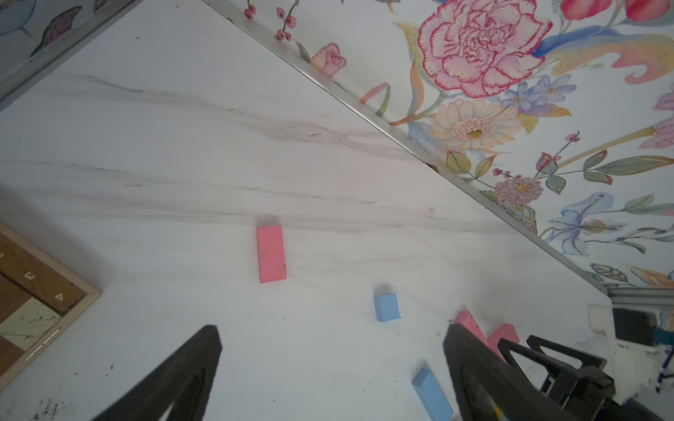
If this photo were rotated 90 degrees clockwise, would the pink block at (270, 235) end up below or above the blue cube at (387, 312)? Answer: above
If you index the photo as a matrix with rows counted from the top, does the blue cube at (387, 312) sit in an earlier row than the pink block at (270, 235)? Answer: no
If the image is turned a quarter turn clockwise, does the blue cube at (387, 312) end up lower or higher than the pink block at (270, 235)? Answer: lower
